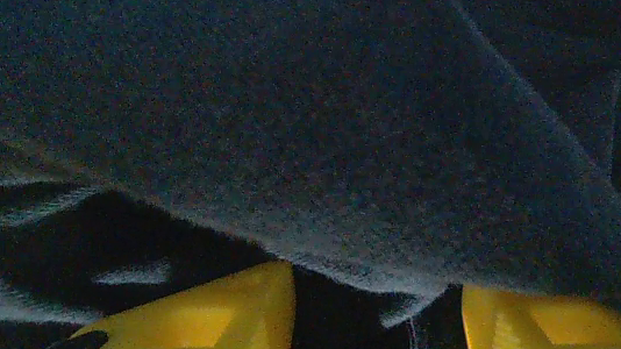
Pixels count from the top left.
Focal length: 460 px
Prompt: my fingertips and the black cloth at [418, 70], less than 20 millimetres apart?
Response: No.

